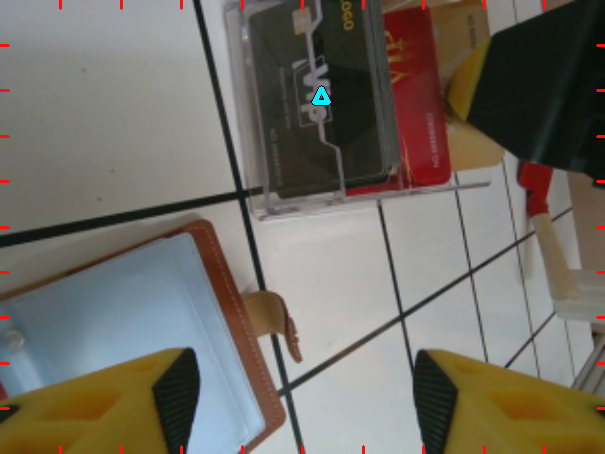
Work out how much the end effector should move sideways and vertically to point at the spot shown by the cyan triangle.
right by 0.8 cm / up by 5.1 cm
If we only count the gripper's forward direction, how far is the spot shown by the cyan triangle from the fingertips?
11.6 cm
